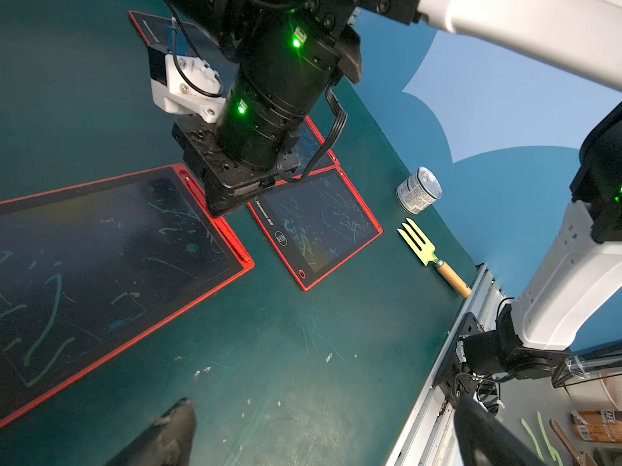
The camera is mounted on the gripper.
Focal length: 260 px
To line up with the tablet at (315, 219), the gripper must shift left.
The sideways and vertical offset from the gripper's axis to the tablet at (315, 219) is 0.01 m left and 0.05 m down.
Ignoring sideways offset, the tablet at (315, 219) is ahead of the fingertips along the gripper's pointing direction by 0.30 m.
